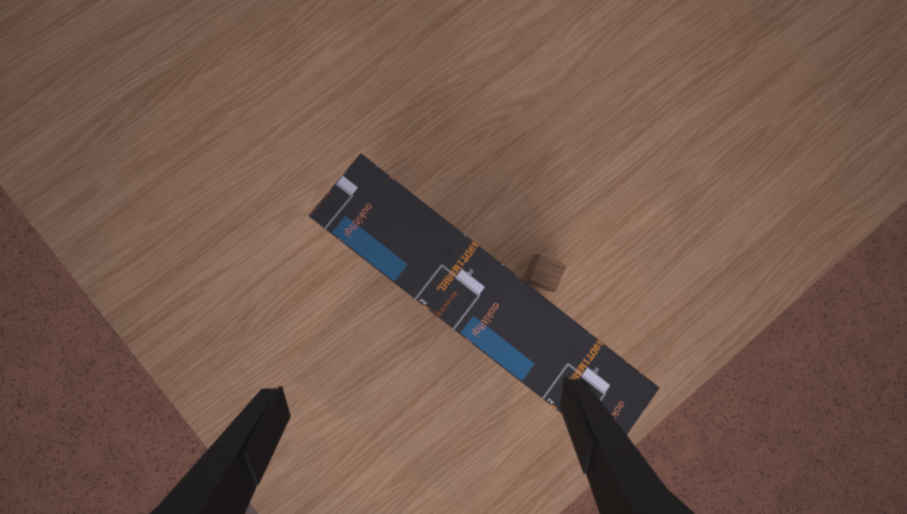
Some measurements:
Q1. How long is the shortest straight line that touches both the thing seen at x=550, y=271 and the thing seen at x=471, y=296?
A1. About 3.6 centimetres.

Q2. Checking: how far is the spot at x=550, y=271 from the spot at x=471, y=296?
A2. About 23.1 centimetres.

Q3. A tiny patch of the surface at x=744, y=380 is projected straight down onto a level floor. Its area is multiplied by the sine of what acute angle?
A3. About 90 deg.

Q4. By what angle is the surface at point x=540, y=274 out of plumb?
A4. About 90 deg.

